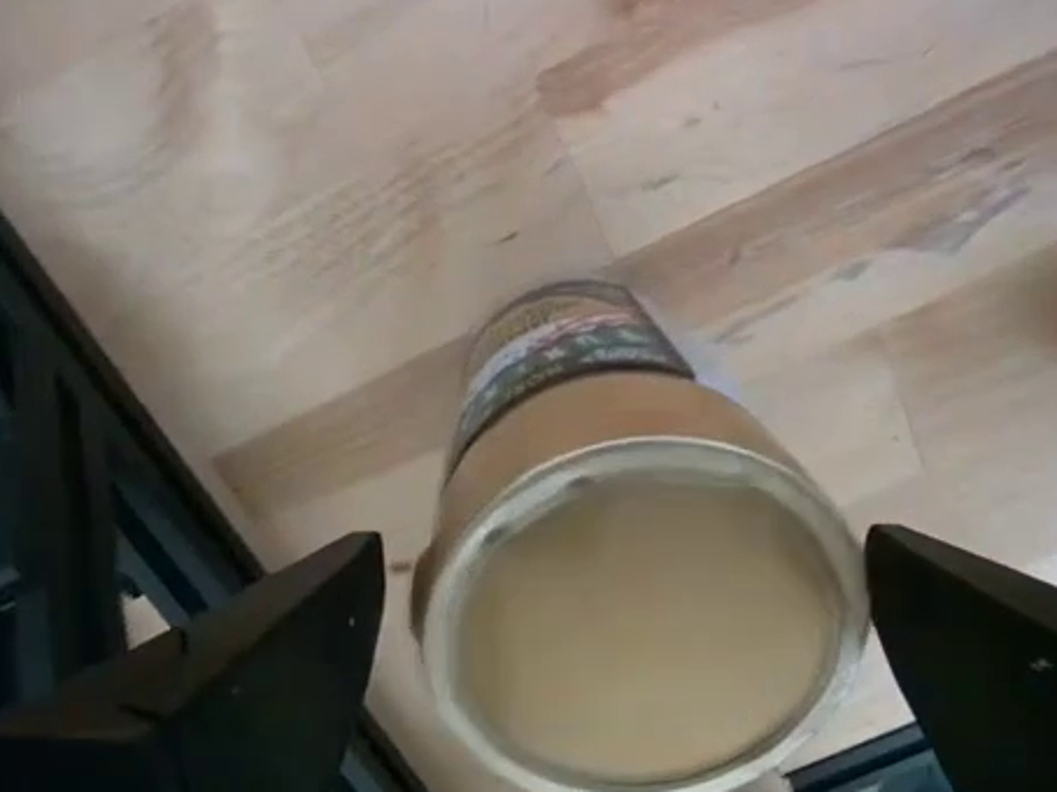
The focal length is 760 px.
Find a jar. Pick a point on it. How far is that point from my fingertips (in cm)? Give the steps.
Where the fingertips would meet: at (618, 552), depth ≈ 11.0 cm
Jar: at (627, 574), depth ≈ 9.5 cm
Ahead = object depth - fingertip depth = 9.5 - 11.0 = -1.5 cm
Right of the fingertips ≈ 0.0 cm
Down from the fingertips ≈ 0.0 cm
Straight-line distance = sqrt(ahead^2 + right^2 + down^2) = sqrt((-1.5)^2 + 0.0^2 + 0.0^2) = 1.5 cm
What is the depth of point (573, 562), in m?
0.095
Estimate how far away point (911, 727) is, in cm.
25.9
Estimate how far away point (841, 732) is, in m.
0.260
